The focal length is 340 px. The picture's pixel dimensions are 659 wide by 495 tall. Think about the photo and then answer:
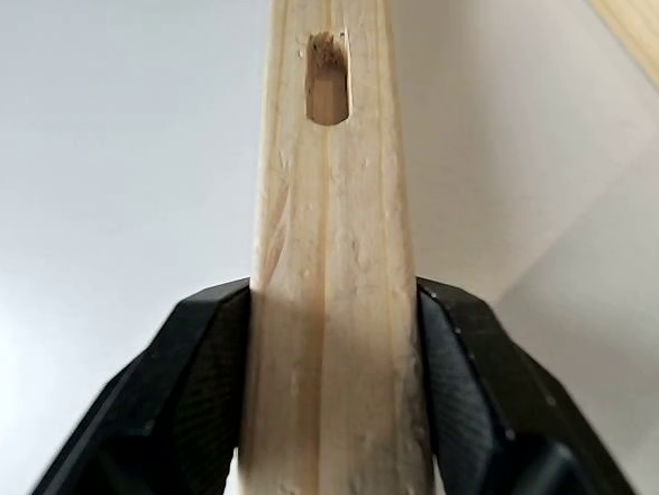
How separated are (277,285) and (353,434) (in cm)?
3.7

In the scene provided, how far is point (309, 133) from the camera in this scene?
101 millimetres

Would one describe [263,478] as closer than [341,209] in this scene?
Yes

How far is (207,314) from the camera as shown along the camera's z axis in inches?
2.68

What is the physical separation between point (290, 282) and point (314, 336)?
0.014 metres

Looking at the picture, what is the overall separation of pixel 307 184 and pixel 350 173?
0.013 m

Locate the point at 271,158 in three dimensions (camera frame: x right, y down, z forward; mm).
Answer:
(-16, -25, 97)

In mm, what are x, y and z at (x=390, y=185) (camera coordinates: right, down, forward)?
(16, -17, 92)

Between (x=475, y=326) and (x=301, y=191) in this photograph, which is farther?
(x=301, y=191)

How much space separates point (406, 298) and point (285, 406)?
0.036 m

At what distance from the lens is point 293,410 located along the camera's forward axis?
7.1cm

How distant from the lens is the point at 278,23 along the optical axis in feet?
0.384

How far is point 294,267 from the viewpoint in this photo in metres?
0.085

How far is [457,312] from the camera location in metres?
0.067

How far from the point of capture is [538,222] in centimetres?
12.4

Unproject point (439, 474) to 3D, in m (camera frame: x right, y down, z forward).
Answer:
(0.022, 0.045, 0.066)

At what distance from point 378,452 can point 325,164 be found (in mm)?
72

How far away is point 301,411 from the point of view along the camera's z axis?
0.071 meters

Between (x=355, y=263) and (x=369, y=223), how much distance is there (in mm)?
12

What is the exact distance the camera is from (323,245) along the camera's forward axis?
8.7cm
